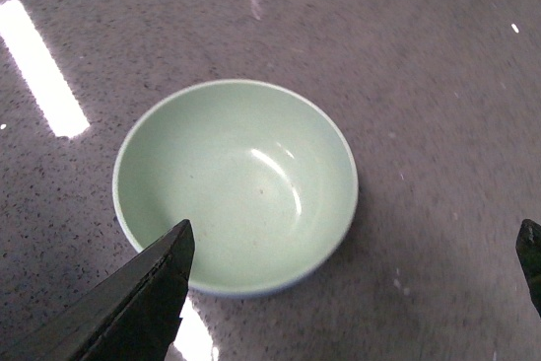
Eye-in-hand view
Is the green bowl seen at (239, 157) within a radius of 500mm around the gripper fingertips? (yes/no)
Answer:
yes
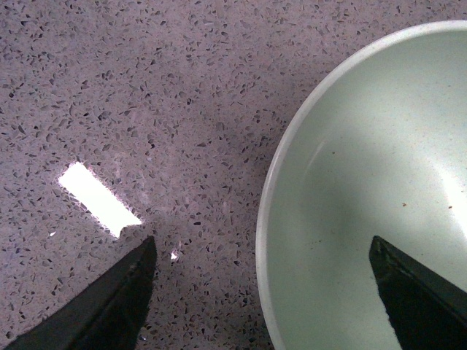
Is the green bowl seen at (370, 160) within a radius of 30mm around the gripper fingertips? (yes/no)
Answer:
no
